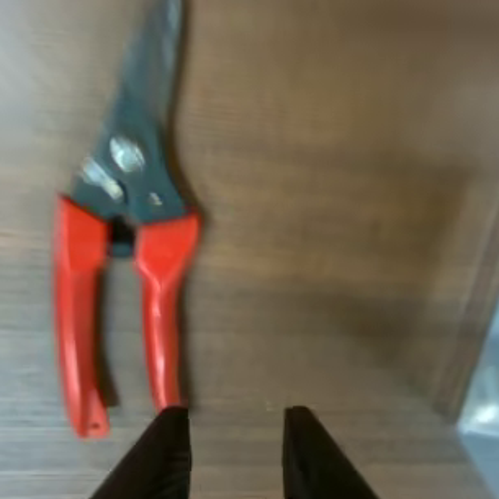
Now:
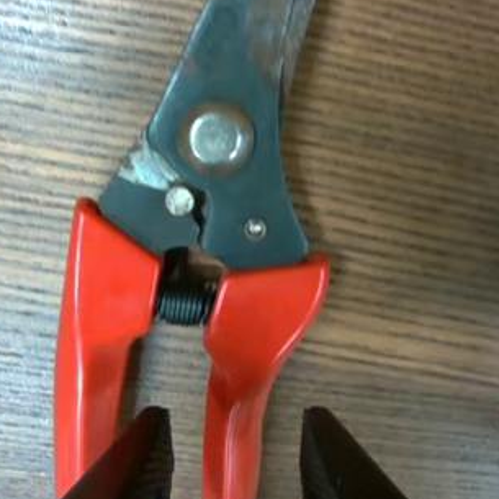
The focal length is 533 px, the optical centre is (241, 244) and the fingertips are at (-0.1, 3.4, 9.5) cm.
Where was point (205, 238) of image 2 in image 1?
[129, 208]
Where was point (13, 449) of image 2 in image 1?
[29, 354]
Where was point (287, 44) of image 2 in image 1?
[157, 102]
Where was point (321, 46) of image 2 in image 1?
[181, 98]
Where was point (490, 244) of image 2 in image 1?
[294, 199]
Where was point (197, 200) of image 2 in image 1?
[123, 189]
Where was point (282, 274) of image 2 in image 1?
[173, 221]
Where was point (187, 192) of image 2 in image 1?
[117, 185]
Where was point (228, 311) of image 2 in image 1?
[146, 245]
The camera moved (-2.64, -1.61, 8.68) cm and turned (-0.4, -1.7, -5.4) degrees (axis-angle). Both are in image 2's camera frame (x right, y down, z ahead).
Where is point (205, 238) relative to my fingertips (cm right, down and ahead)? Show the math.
In image 1: (129, 208)
Lens distortion: small
Without the rotation = (129, 208) rotated by (0.4, 1.7, 5.4) degrees = (149, 195)
Disparity in x = 149 - 205 = -56 px
Pixels from centre = 149 - 241 = -92 px
Depth = (focal length * move right - pixels from centre * move ahead) / disparity = (533 * (-2.64) - (-92) * 8.68) / (-56) = (-1407.12 - (-798.56)) / (-56) = -608.56 / (-56) = 10.9 cm
Right of the camera = (x - centre x) * depth / focal length = (205 - 241) * 10.9 / 533 = -0.7 cm
Down from the camera = (y - centre y) * depth / focal length = (238 - 244) * 10.9 / 533 = -0.1 cm
From the fingertips = (right, down, depth) - fingertips = (-0.7, -0.1, 10.9) - (-0.1, 3.4, 9.5) = (-0.6, -3.5, 1.4) cm
Between the fingers? no
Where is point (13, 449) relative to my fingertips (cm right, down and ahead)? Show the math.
In image 1: (29, 354)
Lens distortion: small
Without the rotation = (29, 354) rotated by (0.4, 1.7, 5.4) degrees = (38, 329)
Disparity in y = 329 - 449 = -120 px
Pixels from centre = 329 - 244 = 85 px
Depth = (focal length * move down - pixels from centre * move ahead) / disparity = (533 * (-1.61) - 85 * 8.68) / (-120) = (-858.13 - 737.8) / (-120) = -1595.93 / (-120) = 13.3 cm
Right of the camera = (x - centre x) * depth / focal length = (13 - 241) * 13.3 / 533 = -5.7 cm
Down from the camera = (y - centre y) * depth / focal length = (449 - 244) * 13.3 / 533 = 5.1 cm
From the fingertips = (right, down, depth) - fingertips = (-5.7, 5.1, 13.3) - (-0.1, 3.4, 9.5) = (-5.6, 1.7, 3.8) cm
Between the fingers? no
